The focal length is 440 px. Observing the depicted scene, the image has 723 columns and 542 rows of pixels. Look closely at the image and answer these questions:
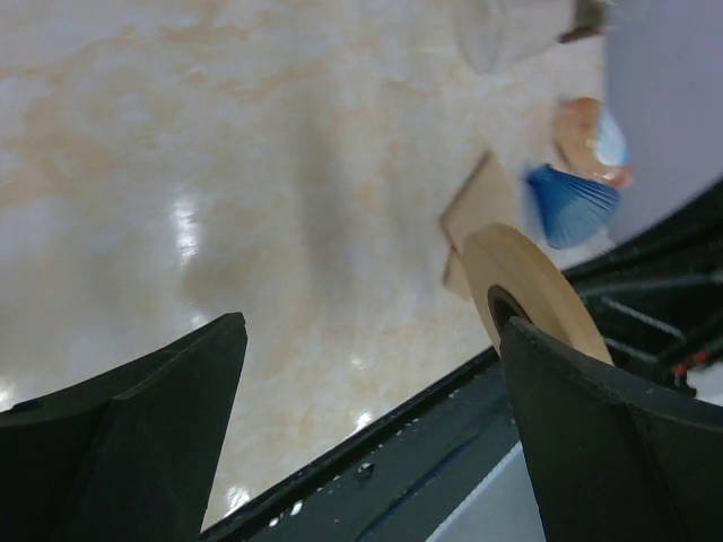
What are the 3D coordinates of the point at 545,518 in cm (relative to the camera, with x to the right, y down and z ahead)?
(4.5, 6.3, 11.1)

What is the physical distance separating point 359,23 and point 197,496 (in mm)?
311

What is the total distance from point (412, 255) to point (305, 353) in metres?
0.128

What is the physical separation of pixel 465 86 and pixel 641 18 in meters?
0.485

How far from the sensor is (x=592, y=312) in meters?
0.231

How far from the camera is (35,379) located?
0.191 m

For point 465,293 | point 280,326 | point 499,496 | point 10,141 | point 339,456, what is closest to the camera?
point 10,141

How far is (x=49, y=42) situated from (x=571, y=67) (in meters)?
0.595

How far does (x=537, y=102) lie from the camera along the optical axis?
0.518 metres

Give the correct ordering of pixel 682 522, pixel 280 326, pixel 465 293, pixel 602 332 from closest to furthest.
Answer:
pixel 682 522 < pixel 602 332 < pixel 280 326 < pixel 465 293

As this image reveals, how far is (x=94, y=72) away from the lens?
0.199 m

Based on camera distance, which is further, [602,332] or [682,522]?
[602,332]

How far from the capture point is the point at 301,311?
0.956 ft

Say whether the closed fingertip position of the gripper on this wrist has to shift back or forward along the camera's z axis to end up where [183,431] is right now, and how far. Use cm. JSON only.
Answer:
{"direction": "back", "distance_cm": 4.6}

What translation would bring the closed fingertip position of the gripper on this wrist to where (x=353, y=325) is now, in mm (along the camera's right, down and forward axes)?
(-11, 21, 177)

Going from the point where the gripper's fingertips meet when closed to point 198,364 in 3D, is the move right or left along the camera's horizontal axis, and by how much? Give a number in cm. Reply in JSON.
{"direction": "left", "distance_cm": 4.4}

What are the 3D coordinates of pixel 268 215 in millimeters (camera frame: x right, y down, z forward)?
(-60, -35, 269)

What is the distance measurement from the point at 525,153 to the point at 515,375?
43.0 centimetres

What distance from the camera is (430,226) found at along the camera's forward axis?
38.4cm

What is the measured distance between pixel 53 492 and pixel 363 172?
0.283m

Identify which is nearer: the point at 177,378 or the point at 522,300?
the point at 177,378

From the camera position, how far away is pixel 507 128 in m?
0.471

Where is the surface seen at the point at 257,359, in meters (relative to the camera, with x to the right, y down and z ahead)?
(-0.067, 0.054, 0.270)

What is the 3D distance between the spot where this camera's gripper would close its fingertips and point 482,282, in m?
0.092

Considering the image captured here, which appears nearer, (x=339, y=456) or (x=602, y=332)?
(x=602, y=332)

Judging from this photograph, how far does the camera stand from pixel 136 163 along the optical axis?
214 millimetres

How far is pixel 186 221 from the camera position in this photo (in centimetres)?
23.4
